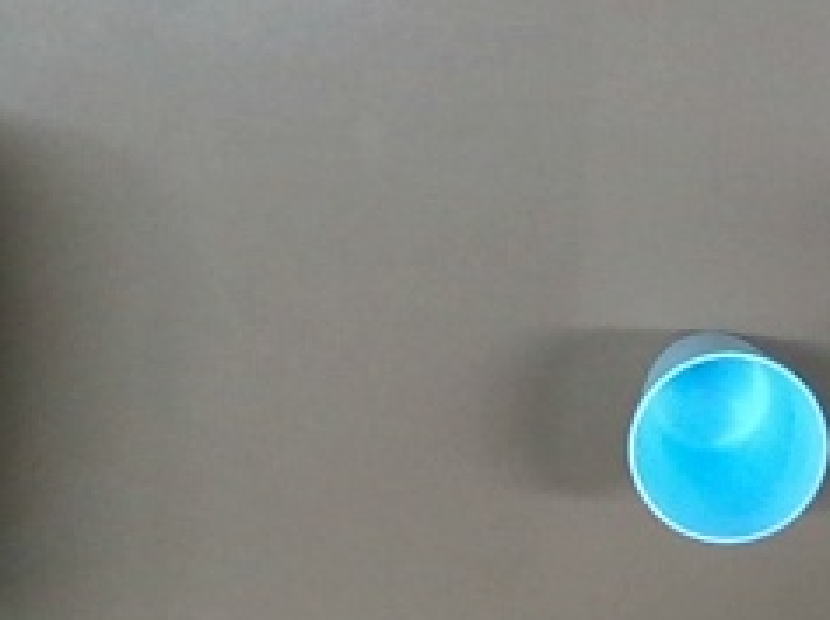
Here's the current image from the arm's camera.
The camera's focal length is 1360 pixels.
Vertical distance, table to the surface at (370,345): 0.0 centimeters
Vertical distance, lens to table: 59.3 centimeters
